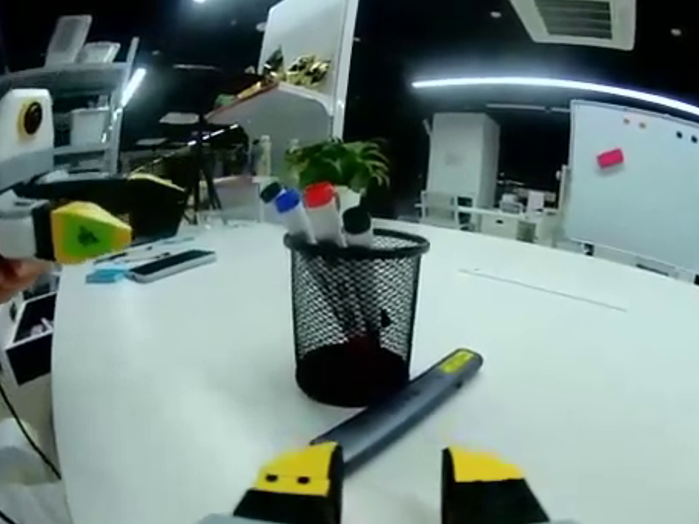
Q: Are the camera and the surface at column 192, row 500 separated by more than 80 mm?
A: Yes
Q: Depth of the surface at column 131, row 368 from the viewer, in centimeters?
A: It's roughly 20.6 cm from the lens.
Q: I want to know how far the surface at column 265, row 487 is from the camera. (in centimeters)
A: Depth: 6.8 cm.
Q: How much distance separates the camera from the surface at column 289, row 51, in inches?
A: I'd estimate 56.9 in.
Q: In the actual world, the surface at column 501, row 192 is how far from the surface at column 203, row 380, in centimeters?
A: Close to 637.1 cm.
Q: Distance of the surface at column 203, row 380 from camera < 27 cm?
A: Yes
